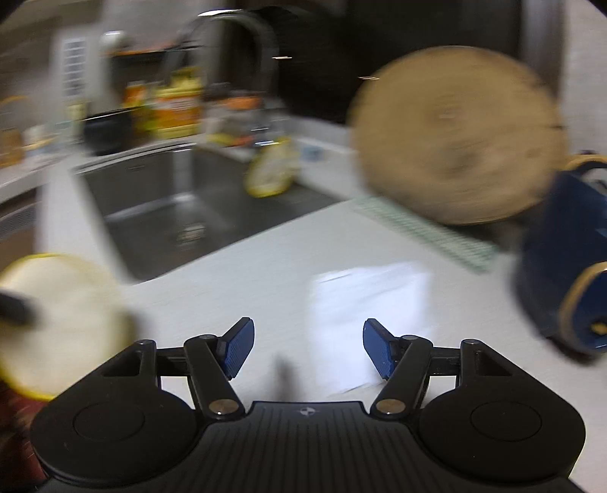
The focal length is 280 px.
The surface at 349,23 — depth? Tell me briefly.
The surface at 349,23 sits about 52.8 cm away.

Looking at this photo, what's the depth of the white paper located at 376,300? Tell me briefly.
Maybe 27.8 cm.

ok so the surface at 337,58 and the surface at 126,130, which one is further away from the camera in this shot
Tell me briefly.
It's the surface at 126,130.

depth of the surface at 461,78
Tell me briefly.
34.6 cm or so.

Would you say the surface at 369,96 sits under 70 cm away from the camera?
yes

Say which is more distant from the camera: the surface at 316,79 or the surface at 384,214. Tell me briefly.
The surface at 316,79, it's more distant.

